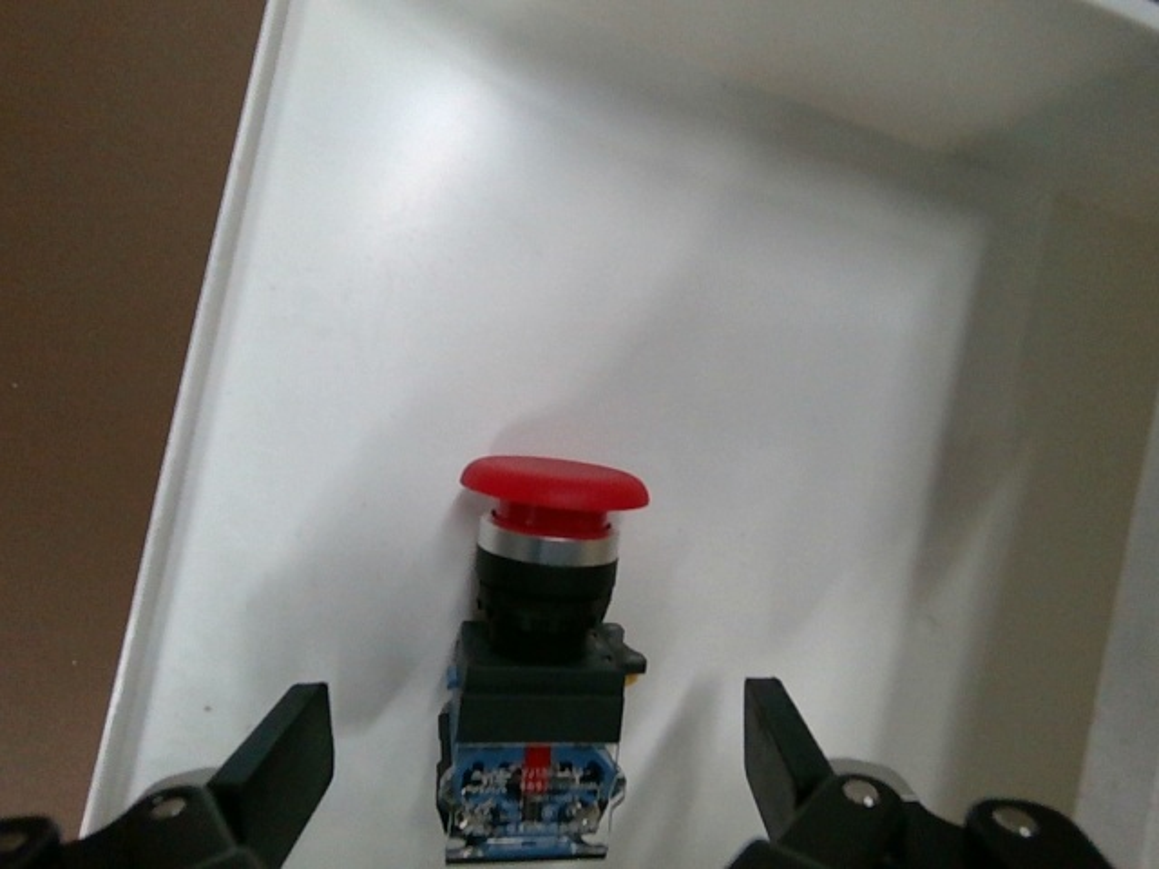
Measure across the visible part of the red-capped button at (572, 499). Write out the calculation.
Real size ≈ 3.3 cm
Edge pixels: (468, 488), (638, 506)
Apparent size = √((638 - 468)² + (506 - 488)²) = 171 px
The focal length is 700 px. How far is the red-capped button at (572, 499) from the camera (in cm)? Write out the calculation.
Depth = focal length × real size / apparent size = 700 × 3.3 / 171 = 13.5 cm
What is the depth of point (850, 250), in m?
0.177
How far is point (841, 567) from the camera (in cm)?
18.0
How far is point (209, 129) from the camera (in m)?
0.279
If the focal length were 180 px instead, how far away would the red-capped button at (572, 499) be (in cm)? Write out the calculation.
Depth = focal length × real size / apparent size = 180 × 3.3 / 171 = 3.5 cm
